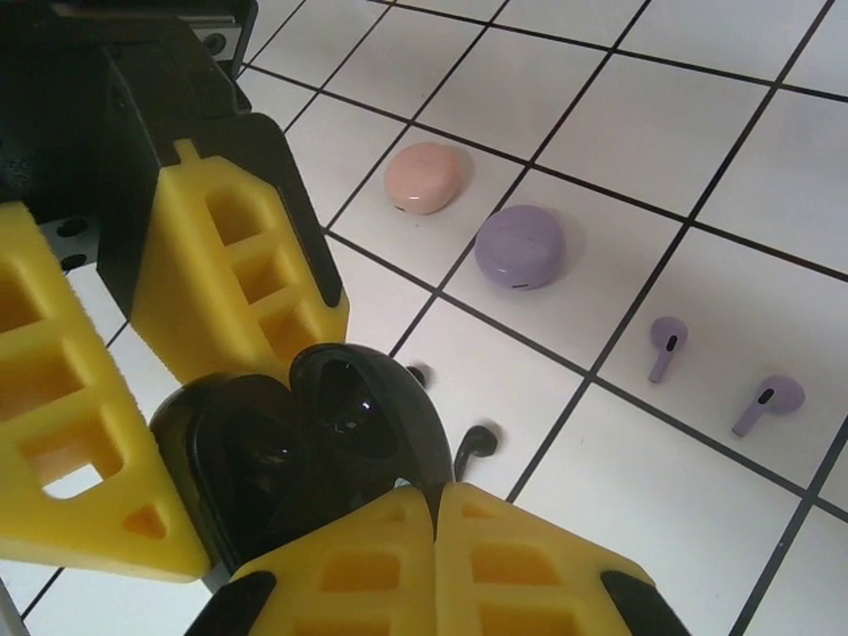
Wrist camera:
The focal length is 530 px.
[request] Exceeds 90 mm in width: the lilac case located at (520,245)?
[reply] no
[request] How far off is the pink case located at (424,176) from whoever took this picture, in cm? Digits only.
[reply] 32
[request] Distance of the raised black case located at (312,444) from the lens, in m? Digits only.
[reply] 0.09
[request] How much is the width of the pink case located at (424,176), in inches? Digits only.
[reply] 2
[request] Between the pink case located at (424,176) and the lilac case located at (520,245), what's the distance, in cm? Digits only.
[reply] 8
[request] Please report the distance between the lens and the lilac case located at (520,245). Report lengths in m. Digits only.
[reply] 0.28
